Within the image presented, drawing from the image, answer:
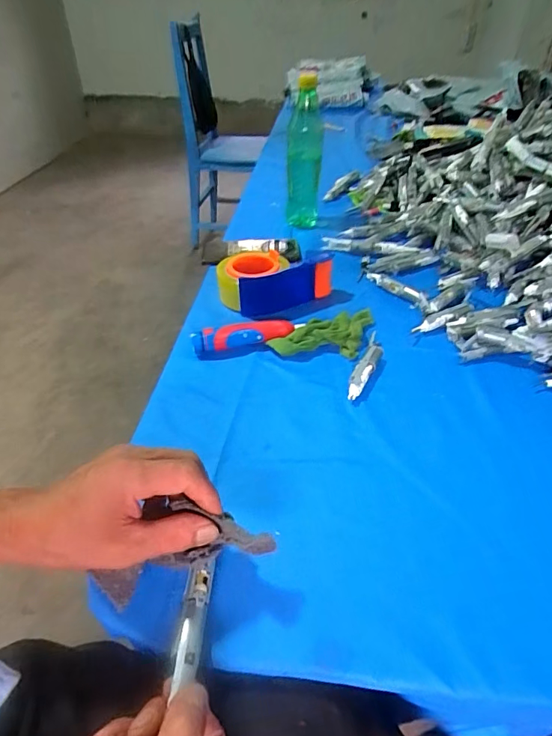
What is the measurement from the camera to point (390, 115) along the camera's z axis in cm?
147.2

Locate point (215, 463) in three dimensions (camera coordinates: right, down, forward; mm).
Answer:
(-60, 95, 438)

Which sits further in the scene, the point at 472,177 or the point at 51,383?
the point at 51,383

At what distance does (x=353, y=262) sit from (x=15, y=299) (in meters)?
1.595

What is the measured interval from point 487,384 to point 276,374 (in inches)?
9.65

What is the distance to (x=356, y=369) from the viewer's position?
52.1cm

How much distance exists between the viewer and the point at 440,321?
0.598 m

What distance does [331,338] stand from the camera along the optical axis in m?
0.562

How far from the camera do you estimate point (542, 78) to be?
1.383 metres

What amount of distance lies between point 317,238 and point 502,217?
0.286 m

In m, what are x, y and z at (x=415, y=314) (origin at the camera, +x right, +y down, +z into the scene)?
(0.191, -0.074, 0.621)

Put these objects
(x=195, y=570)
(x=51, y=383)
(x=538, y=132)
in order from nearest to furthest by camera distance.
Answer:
(x=195, y=570) < (x=538, y=132) < (x=51, y=383)

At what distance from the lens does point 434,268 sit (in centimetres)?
71.1

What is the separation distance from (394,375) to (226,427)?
210 millimetres

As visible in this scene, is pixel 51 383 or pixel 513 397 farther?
pixel 51 383

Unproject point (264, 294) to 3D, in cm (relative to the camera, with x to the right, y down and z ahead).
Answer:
(-1.7, -10.0, 61.6)

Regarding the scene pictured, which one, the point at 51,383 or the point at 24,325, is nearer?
the point at 51,383

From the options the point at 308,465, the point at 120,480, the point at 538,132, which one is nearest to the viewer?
the point at 120,480

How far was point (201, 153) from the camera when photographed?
1.935m

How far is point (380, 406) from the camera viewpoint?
1.615 feet

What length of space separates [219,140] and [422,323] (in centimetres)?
177.7

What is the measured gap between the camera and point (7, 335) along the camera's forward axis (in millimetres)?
1595

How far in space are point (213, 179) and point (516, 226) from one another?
1.571 metres
